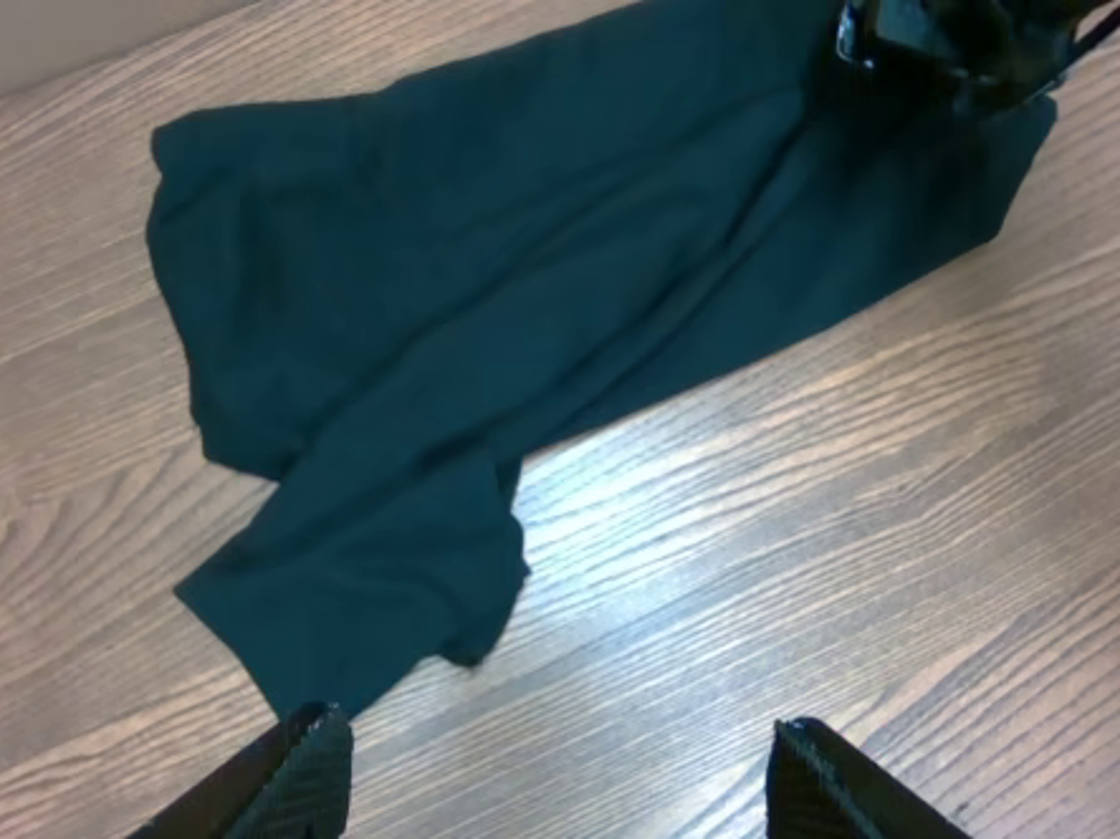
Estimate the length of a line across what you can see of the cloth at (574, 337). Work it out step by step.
True size ≈ 47.7 cm
Opposite edges: (200, 431), (995, 233)
Apparent size = √((995 − 200)² + (431 − 233)²) = 819 px
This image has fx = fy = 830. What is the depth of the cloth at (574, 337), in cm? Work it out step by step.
Depth = focal length × true size / apparent size = 830 × 47.7 / 819 = 48.3 cm
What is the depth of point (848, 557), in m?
0.45
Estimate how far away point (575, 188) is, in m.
0.49
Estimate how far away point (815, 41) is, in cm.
51.4
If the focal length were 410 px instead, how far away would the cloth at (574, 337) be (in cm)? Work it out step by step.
Depth = focal length × true size / apparent size = 410 × 47.7 / 819 = 23.9 cm
